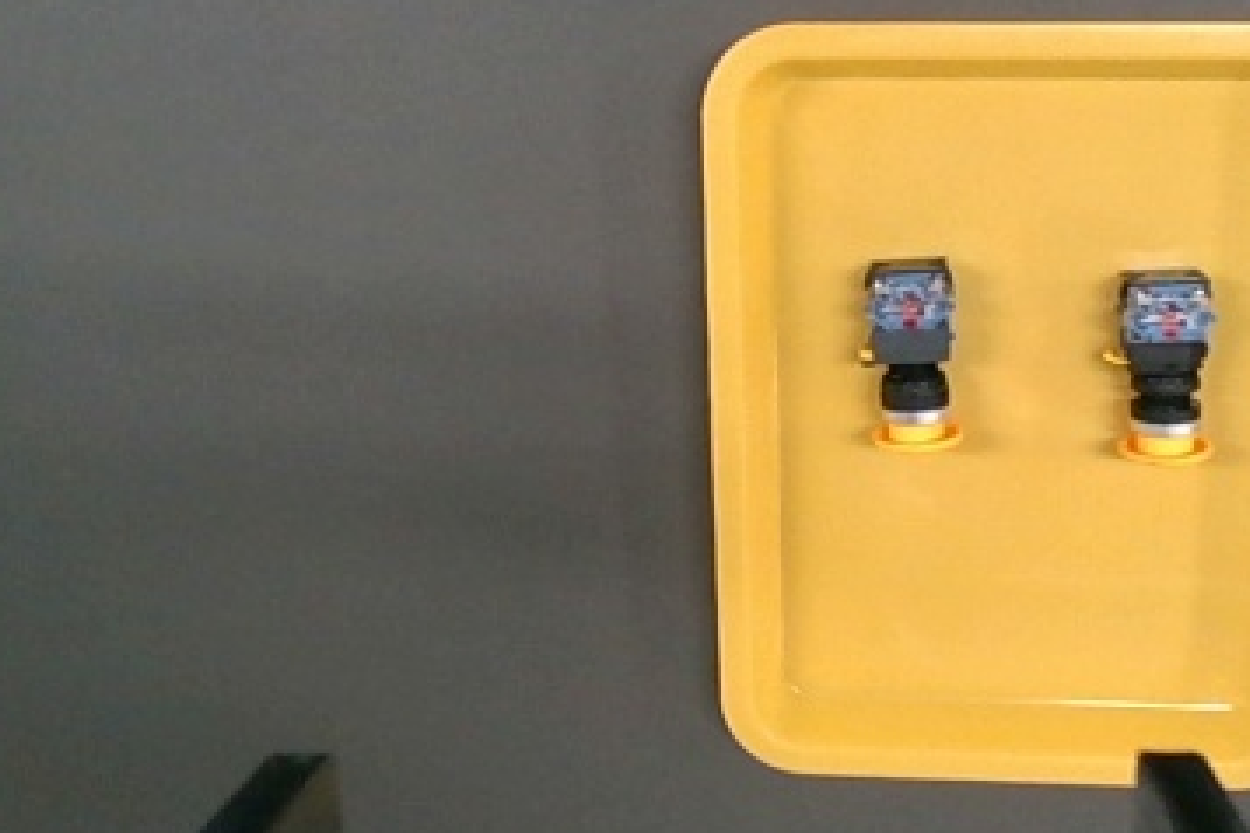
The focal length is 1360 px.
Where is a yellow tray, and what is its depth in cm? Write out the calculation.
Location: (1006, 607)
Opposite edges: (1043, 26), (1043, 778)
Size in pixels = 778 - 26 = 752 px
True size: about 33.0 cm
Distance from the camera = focal length * true size / size in pixels = 1360 * 33.0 / 752 = 59.7 cm
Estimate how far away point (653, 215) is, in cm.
58.7
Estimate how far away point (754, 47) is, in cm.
53.2
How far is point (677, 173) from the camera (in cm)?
58.2
